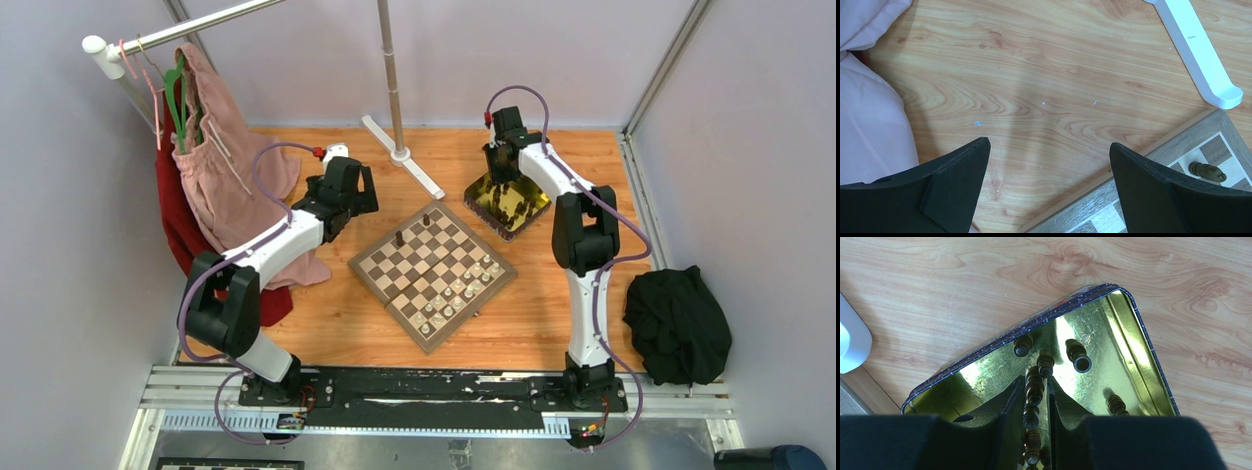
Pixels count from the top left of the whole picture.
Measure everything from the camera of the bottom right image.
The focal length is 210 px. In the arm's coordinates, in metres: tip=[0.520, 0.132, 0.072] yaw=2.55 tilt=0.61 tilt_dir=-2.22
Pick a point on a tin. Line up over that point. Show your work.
Tin: at (1136, 353)
Where the gripper would land: (1035, 366)
Error right in the picture ≈ 0.087 m
Error up in the picture ≈ 0.010 m
Picture right, in the arm's axes = (cos(yaw), sin(yaw)) = (cos(2.55), sin(2.55)) = (-0.830, 0.558)
Picture up, in the arm's axes = (-sin(yaw), cos(yaw)) = (-0.558, -0.830)
Move = error right * picture right + error up * picture up = 0.087 * (-0.830, 0.558) + 0.010 * (-0.558, -0.830) = (-0.078, 0.040) m
Goal = tip + move = (0.520, 0.132) + (-0.078, 0.040) = (0.442, 0.172) m
Distance to move = sqrt((-0.078)^2 + 0.040^2) = 0.088 m
Lined up before moving (within 0.02 m)? 0.088 >= 0.02, so no
